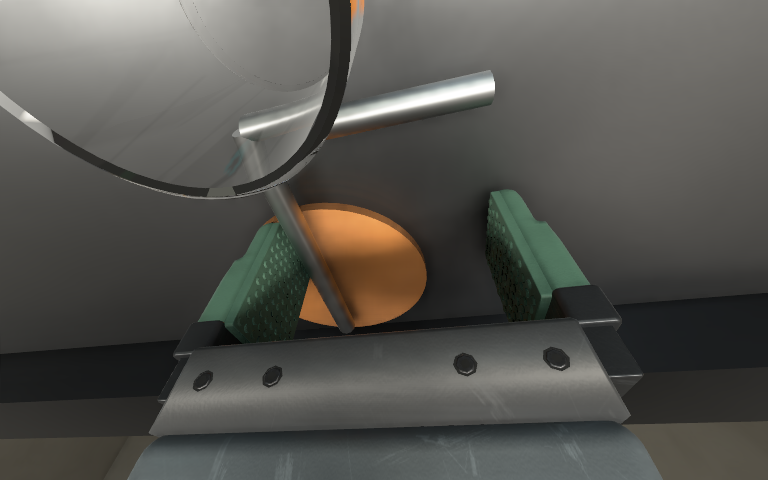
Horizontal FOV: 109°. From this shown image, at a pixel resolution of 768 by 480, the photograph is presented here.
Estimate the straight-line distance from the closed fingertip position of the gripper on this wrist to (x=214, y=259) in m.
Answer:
0.097

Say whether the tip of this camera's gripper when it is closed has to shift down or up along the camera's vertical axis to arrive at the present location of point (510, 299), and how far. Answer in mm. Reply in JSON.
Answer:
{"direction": "down", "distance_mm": 22}

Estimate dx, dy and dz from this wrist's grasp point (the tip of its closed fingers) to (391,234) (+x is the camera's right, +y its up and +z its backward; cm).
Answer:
(0.2, 0.2, 0.3)

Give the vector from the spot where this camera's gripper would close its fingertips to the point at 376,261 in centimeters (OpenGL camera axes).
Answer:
(-0.6, -1.1, -1.0)

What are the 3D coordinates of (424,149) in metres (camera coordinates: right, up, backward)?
(0.016, 0.035, -0.107)

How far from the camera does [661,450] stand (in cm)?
230.3

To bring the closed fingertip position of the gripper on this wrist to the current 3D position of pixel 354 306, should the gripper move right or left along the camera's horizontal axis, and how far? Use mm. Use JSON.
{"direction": "left", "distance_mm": 20}

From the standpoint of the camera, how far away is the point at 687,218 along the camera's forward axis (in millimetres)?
126

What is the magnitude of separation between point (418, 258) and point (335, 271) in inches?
1.73

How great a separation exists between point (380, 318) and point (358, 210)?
8.2 cm

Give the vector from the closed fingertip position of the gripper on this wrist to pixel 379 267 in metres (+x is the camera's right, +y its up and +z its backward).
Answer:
(-0.004, -0.014, -0.013)

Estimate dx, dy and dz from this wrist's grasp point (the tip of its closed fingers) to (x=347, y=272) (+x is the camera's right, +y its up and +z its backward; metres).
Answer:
(-0.021, -0.017, -0.016)

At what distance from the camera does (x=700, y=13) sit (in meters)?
0.078

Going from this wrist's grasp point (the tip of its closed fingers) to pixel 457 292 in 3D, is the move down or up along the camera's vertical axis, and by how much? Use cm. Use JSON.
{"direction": "down", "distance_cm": 3.1}

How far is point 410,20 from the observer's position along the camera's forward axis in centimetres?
8.1

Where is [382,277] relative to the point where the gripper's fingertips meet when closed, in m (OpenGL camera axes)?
(-0.003, -0.020, -0.018)

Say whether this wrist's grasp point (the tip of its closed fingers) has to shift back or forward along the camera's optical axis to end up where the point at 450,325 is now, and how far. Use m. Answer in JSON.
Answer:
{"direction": "forward", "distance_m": 0.049}

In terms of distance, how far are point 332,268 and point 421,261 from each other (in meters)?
0.046

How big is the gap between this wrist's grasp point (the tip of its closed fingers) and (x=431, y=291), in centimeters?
5.3

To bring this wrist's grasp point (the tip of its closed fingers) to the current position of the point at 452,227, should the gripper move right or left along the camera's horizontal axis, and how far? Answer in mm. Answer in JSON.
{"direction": "right", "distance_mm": 31}
